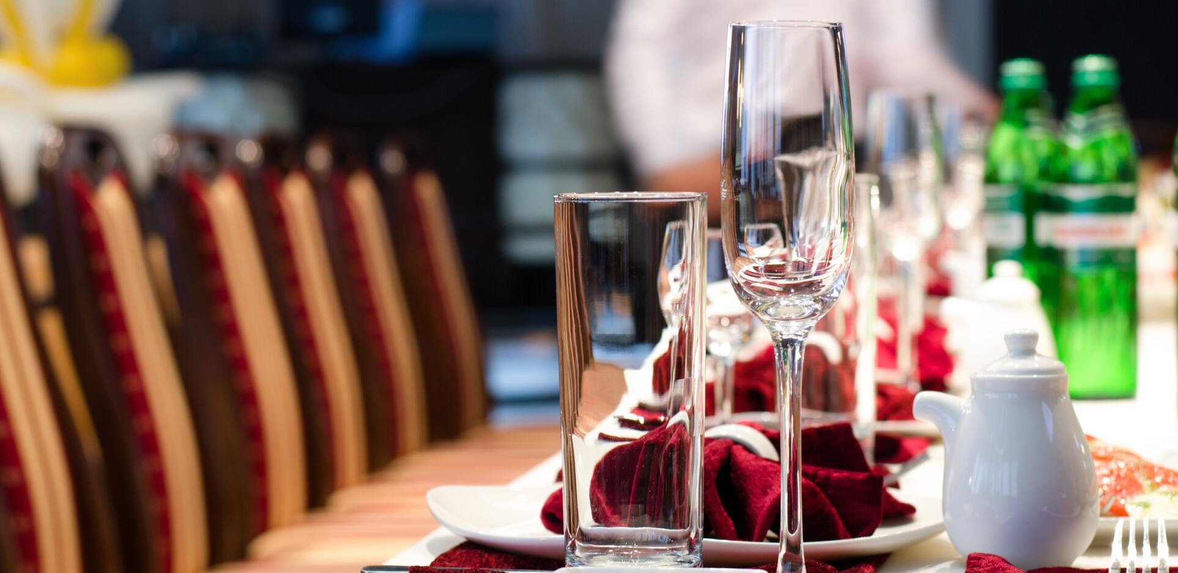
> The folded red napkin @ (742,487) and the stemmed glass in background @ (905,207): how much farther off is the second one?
0.56m.
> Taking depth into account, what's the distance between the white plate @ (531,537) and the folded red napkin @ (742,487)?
0.10m.
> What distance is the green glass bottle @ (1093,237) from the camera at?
1.25m.
